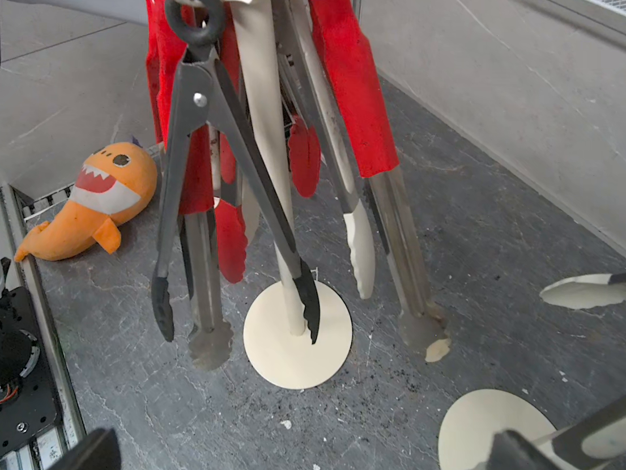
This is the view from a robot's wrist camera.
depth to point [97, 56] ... 23.6 inches
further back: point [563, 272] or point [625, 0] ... Point [563, 272]
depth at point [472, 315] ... 19.8 inches
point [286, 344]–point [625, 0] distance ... 19.7 inches
